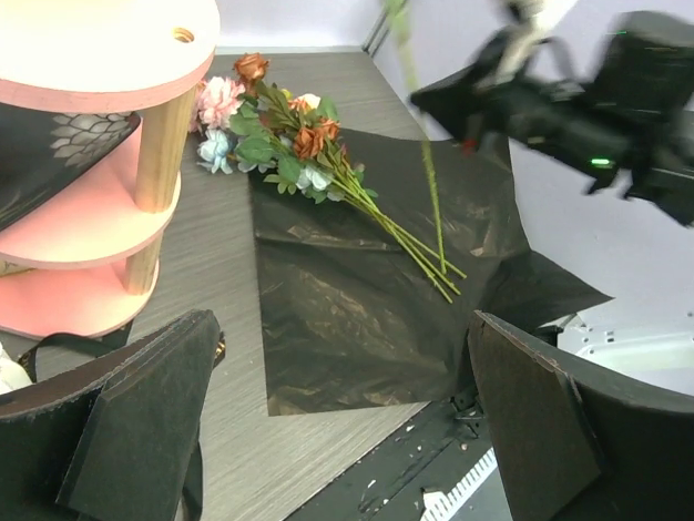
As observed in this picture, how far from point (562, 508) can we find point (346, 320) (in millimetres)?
552

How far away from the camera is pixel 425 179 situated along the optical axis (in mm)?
874

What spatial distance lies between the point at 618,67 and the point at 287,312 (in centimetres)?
45.3

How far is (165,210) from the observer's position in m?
0.377

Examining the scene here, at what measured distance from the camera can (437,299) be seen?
73.2 cm

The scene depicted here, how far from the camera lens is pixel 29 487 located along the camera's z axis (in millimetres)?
63

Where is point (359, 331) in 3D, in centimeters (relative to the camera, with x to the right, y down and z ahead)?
(1.9, 10.4, 63.5)

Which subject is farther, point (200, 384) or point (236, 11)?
point (236, 11)

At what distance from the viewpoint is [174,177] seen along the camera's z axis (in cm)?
34.9

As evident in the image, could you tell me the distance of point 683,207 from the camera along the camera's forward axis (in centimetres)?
33.5

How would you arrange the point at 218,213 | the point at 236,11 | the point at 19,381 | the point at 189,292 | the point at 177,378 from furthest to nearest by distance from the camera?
the point at 236,11 → the point at 218,213 → the point at 189,292 → the point at 19,381 → the point at 177,378

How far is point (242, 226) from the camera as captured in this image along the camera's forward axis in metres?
0.632

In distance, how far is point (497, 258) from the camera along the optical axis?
84.3 centimetres

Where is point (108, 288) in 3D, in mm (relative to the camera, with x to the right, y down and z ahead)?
(-265, 31, 481)

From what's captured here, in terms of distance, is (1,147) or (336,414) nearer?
(1,147)

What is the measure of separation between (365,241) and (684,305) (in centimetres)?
56.7

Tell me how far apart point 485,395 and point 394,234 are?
613mm

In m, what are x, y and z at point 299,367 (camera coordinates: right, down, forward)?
(-0.061, 0.140, 0.569)

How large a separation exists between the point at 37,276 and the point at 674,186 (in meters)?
0.593

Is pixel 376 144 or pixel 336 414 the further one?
pixel 376 144

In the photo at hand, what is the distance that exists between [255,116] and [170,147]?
0.356 meters

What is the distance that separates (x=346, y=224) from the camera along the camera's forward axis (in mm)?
720

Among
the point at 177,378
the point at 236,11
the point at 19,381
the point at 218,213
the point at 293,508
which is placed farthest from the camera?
the point at 236,11
